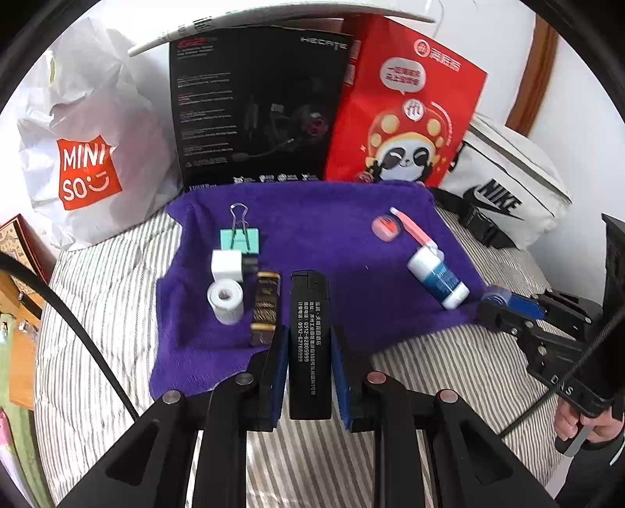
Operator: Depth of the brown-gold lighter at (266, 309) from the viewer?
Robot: Approx. 209 millimetres.
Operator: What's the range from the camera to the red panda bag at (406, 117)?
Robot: Approx. 266 millimetres.
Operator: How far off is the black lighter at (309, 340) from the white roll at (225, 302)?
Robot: Approx. 99 millimetres.
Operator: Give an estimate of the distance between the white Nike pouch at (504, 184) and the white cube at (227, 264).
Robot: Approx. 473 millimetres.
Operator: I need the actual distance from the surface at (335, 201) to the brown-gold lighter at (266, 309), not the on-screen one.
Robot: Approx. 179 millimetres.
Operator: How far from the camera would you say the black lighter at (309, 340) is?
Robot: Approx. 115 millimetres.
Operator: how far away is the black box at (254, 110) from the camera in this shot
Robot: Approx. 234 millimetres.
